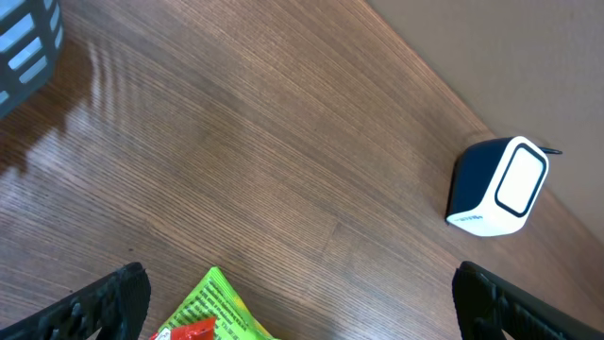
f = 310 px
lateral move to align with the pale green packet:
2.7 inches left
fingers to the pale green packet forward along the tool axis:
3.7 inches
Up/down to aim the jaws at the pale green packet (camera frame):
down
